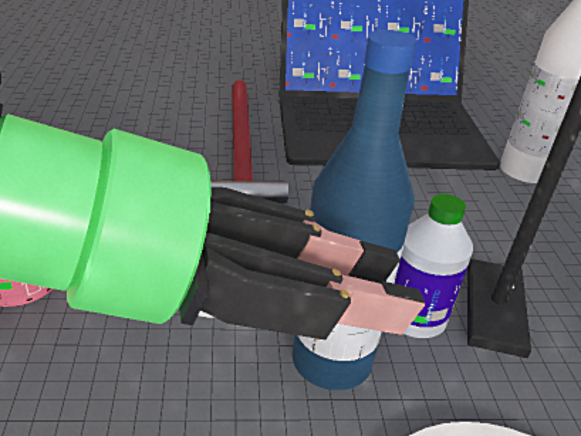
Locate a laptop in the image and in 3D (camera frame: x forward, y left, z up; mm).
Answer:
(335, 68), at (1001, -73, 243)

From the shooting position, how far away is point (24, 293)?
56.7cm

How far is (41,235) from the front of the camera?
8.93 inches

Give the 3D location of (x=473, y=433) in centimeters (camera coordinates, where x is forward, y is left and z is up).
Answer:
(48.4, -14.9, -17.6)

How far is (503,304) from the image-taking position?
61.8cm

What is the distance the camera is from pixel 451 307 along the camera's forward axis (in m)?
0.58

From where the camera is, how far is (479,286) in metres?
0.64

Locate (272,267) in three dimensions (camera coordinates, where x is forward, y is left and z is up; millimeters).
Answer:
(280, 9, -24)

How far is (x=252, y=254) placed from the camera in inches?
10.80

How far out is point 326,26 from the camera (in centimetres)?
99.4

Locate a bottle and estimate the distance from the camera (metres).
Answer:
[435, 263], 0.536 metres

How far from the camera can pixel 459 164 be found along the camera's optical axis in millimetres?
859
